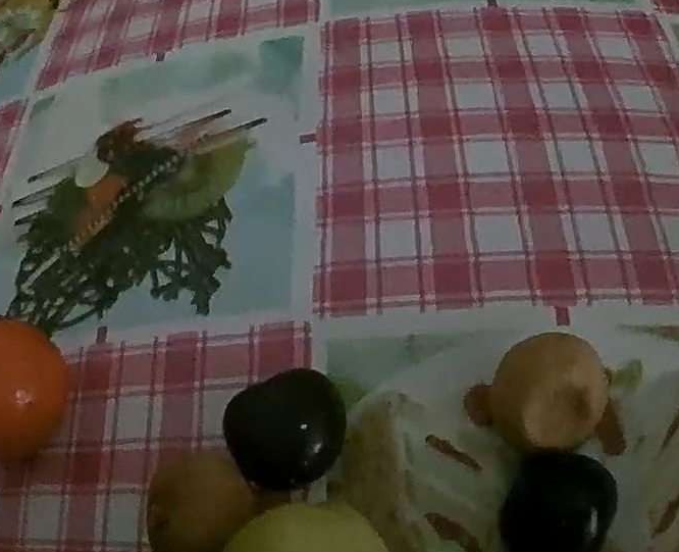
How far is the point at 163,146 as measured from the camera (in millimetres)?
207

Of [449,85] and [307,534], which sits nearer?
[307,534]

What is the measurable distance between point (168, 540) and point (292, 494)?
1.26 inches

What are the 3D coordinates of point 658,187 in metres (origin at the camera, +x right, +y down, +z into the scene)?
(0.091, -0.031, 0.166)

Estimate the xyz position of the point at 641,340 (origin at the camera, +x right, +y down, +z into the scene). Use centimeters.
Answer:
(7.5, 1.2, 14.3)

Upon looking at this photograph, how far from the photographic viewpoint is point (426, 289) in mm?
160

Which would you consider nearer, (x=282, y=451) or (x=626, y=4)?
(x=282, y=451)

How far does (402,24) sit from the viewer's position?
21.7cm

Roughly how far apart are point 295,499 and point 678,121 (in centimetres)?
16.3

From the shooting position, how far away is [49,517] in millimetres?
148

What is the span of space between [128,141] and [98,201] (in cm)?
2.6

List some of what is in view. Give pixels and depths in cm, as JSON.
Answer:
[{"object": "dark plum", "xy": [284, 428], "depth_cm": 12.8}, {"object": "orange", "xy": [4, 390], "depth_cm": 13.9}, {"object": "brown kiwi", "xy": [203, 512], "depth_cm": 11.9}]

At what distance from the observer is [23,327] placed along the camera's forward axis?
0.499 ft

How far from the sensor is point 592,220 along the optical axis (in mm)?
163

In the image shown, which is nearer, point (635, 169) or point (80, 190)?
point (635, 169)

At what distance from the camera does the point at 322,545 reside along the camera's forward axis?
101 millimetres

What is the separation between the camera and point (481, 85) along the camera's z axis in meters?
0.195

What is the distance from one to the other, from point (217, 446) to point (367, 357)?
0.043 m
